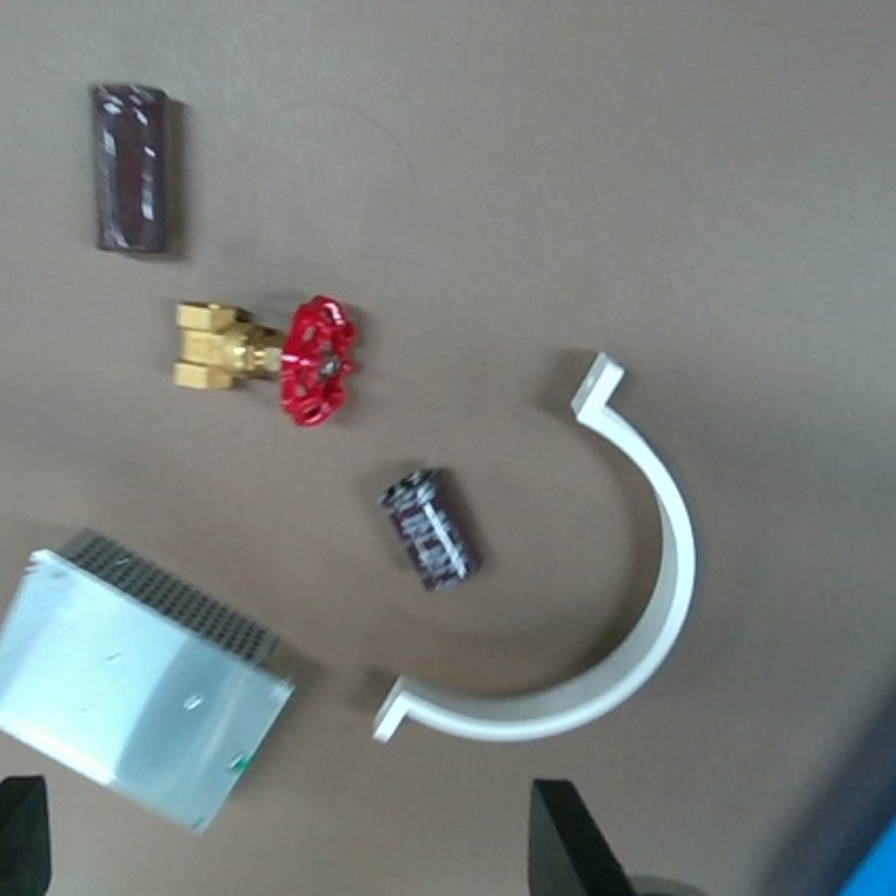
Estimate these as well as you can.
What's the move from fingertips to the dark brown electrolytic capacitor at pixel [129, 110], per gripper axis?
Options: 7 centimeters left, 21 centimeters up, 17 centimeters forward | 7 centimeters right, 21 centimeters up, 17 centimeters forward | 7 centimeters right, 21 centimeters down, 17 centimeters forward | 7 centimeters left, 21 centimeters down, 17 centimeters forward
7 centimeters left, 21 centimeters up, 17 centimeters forward
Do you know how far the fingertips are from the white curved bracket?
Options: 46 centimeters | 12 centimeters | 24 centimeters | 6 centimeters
24 centimeters
